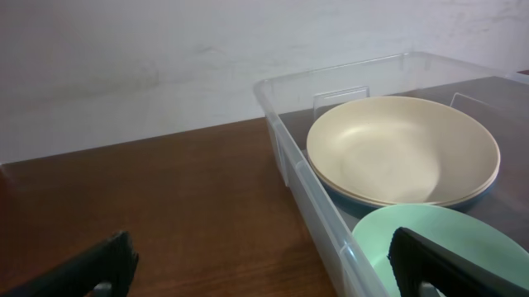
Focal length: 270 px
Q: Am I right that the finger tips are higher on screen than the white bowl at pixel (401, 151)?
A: No.
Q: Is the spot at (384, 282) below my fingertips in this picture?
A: Yes.
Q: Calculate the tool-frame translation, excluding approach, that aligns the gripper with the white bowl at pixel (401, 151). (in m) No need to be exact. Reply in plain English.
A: The alignment correction needed for the white bowl at pixel (401, 151) in the gripper's frame is 0.19 meters right and 0.09 meters down.
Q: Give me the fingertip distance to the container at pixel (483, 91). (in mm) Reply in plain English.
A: The separation between the fingertips and the container at pixel (483, 91) measures 370 millimeters.
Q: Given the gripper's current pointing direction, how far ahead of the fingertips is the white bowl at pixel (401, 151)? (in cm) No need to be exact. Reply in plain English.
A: The axial distance from the jaws to the white bowl at pixel (401, 151) is 26 centimeters.
